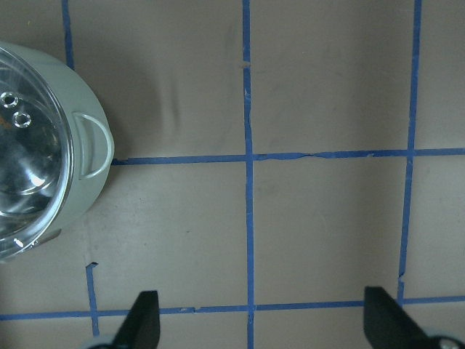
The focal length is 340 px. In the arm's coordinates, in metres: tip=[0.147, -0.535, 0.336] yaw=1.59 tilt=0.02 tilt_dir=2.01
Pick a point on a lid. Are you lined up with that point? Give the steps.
Lid: at (34, 132)
Where the gripper would land: (237, 190)
Offset right in the picture ≈ -0.262 m
Offset up in the picture ≈ 0.089 m
Picture right, in the arm's axes = (cos(yaw), sin(yaw)) = (cos(1.59), sin(1.59)) = (-0.019, 1.000)
Picture up, in the arm's axes = (-sin(yaw), cos(yaw)) = (-1.000, -0.019)
Move = offset right × picture right + offset up × picture up = -0.262 × (-0.019, 1.000) + 0.089 × (-1.000, -0.019) = (-0.084, -0.264) m
Goal = tip + move = (0.147, -0.535) + (-0.084, -0.264) = (0.063, -0.799) m
Length of the move = √((-0.084)² + (-0.264)²) = 0.277 m
Lined up (within 0.02 m)? 0.277 ≥ 0.02, so no
